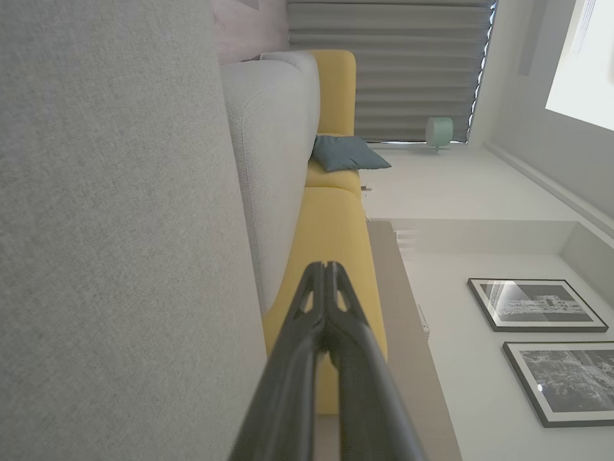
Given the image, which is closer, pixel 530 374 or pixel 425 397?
pixel 425 397

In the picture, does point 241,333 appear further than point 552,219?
No

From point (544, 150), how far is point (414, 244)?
1705mm

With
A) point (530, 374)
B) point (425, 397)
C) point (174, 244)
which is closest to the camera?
point (174, 244)

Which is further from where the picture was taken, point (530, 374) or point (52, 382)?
point (530, 374)

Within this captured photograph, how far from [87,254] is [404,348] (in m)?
1.207

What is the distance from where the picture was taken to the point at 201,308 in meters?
0.294

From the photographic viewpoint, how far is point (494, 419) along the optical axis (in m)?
1.168

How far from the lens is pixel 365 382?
0.203 ft

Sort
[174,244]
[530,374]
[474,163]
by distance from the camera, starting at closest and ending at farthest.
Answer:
[174,244], [530,374], [474,163]

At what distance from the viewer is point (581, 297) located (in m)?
1.713

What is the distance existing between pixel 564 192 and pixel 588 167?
23.6 centimetres

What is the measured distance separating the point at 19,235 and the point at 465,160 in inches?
142.34

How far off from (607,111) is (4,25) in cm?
314.3

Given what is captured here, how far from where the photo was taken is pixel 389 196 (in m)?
2.409

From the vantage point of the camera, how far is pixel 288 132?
962 millimetres

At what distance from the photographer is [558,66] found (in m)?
2.516

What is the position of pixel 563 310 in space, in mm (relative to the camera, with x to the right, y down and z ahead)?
(1434, 448, 1627)

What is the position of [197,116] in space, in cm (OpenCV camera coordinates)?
(-10.2, -10.6, 30.0)

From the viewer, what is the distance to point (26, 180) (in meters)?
0.137

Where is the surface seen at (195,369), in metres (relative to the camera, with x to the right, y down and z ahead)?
(-0.101, 0.125, 0.281)

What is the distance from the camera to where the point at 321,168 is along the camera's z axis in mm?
1955

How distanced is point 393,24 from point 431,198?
2.030 m
